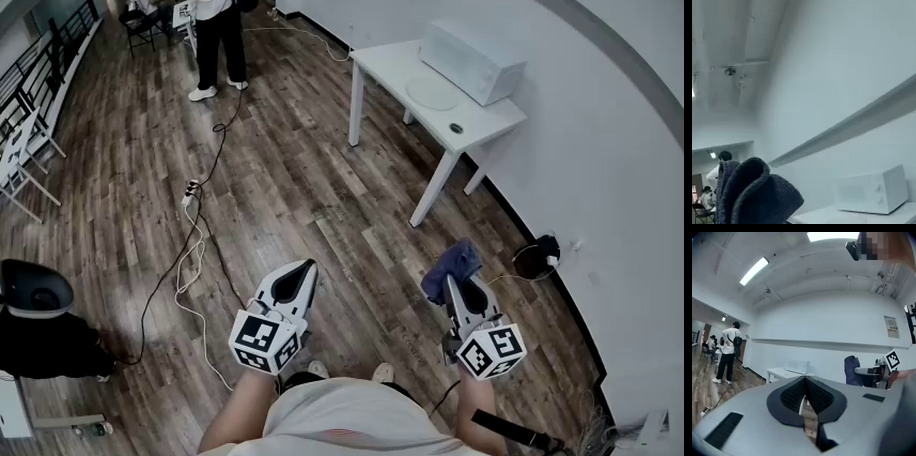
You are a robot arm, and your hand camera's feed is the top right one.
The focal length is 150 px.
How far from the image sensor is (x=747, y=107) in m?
4.04

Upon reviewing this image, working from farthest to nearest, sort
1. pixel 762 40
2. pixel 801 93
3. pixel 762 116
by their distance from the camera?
pixel 762 116
pixel 762 40
pixel 801 93

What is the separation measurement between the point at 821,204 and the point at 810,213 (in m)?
0.91

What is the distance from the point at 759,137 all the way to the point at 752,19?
2.66 metres

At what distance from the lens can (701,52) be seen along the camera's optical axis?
2139 mm

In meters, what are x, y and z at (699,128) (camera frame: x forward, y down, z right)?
(3.149, 0.301, -2.458)

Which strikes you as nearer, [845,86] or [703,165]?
[845,86]

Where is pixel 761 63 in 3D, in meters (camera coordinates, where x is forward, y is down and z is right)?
(2.767, -0.881, -0.693)

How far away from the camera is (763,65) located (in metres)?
2.94

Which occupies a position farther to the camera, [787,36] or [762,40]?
[762,40]

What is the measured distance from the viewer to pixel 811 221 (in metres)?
0.98

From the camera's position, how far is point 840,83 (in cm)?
152.2

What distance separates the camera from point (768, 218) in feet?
0.29

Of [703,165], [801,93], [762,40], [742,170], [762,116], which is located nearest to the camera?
[742,170]

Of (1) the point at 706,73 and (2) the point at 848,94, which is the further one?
(1) the point at 706,73

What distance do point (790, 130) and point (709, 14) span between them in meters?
2.06

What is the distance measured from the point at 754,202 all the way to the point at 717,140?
3.75 meters

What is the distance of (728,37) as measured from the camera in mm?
2298

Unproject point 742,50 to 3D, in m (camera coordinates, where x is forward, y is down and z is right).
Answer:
(2.537, -1.096, -0.953)

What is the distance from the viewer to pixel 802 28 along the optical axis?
1886 mm

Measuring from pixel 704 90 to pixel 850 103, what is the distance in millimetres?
2856

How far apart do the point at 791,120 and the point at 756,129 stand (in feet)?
6.00

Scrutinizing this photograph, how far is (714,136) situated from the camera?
325.4cm
